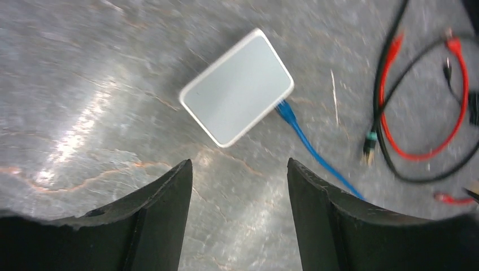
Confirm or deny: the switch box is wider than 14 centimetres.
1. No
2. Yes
1
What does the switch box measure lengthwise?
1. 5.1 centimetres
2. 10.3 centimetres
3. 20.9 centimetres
2
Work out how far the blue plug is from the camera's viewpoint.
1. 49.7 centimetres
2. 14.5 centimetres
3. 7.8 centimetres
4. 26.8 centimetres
4
